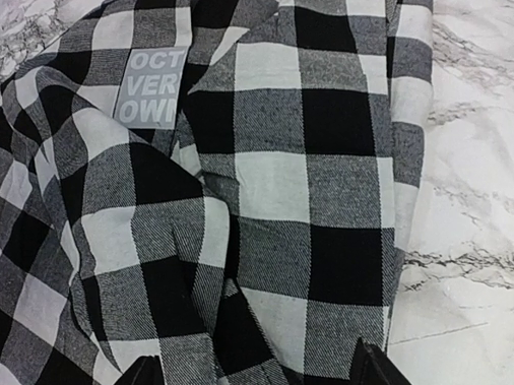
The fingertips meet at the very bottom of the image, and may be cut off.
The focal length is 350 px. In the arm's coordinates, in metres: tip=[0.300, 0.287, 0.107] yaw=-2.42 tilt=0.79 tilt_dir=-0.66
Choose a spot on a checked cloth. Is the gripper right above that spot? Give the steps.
Checked cloth: at (228, 245)
Spot straight below the gripper: (277, 346)
Error right in the picture ≈ -0.026 m
Error up in the picture ≈ 0.054 m
Picture right, in the arm's axes = (cos(yaw), sin(yaw)) = (cos(-2.42), sin(-2.42)) = (-0.751, -0.661)
Picture up, in the arm's axes = (-sin(yaw), cos(yaw)) = (0.661, -0.751)
Move = error right × picture right + error up × picture up = -0.026 × (-0.751, -0.661) + 0.054 × (0.661, -0.751) = (0.055, -0.023) m
Target = tip + move = (0.300, 0.287) + (0.055, -0.023) = (0.355, 0.264) m
Distance to move = √(0.055² + (-0.023)²) = 0.060 m
Lined up (within 0.02 m)? 0.060 ≥ 0.02, so no
